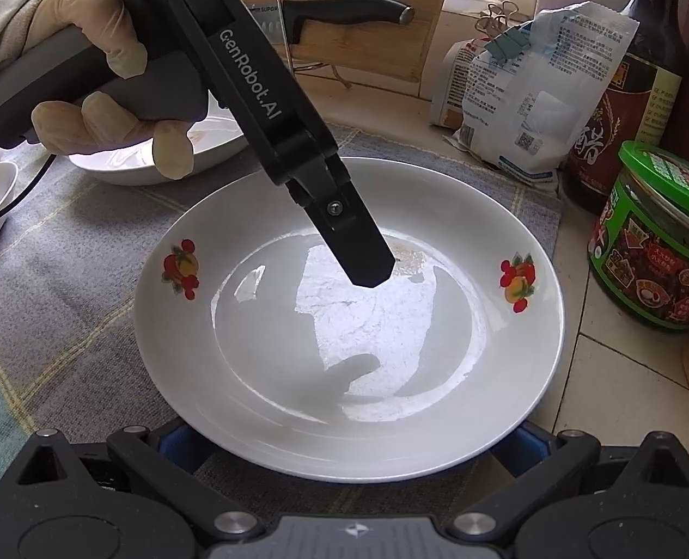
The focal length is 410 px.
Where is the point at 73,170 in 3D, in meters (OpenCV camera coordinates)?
(-0.245, -0.103, 0.297)

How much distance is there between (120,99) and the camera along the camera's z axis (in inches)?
5.43

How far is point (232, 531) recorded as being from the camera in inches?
2.01

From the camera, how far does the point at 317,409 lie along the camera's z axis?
0.444 ft

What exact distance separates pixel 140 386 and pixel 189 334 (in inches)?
1.56

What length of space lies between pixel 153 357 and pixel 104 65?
12.0 cm

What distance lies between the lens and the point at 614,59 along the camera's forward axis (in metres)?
0.186

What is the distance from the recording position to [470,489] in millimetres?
126

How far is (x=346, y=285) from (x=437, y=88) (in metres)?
0.246

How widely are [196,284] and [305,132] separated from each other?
0.098m

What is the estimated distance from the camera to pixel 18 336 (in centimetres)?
17.0

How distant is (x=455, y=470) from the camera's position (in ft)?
0.428

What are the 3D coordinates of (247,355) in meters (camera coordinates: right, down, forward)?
(-0.038, 0.029, 0.150)

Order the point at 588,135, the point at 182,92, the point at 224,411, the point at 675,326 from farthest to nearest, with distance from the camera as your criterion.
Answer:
1. the point at 588,135
2. the point at 675,326
3. the point at 182,92
4. the point at 224,411

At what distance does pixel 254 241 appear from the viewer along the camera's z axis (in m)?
0.200

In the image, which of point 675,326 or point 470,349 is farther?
point 675,326

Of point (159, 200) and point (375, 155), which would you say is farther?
point (375, 155)

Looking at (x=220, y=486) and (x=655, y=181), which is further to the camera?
(x=655, y=181)

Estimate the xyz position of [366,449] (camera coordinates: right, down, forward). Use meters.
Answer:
(0.006, 0.051, 0.115)

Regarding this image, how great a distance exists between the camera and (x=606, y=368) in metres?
0.166

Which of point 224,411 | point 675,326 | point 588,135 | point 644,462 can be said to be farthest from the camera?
point 588,135

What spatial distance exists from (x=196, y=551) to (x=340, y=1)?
365 millimetres

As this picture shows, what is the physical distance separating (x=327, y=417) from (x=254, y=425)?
0.026 meters
